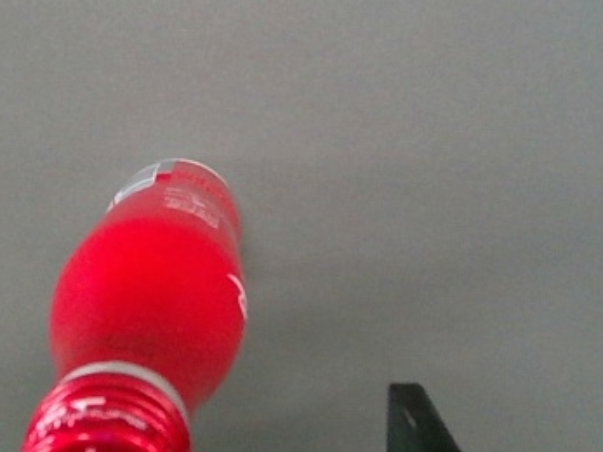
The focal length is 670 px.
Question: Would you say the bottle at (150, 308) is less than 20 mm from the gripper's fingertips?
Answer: No

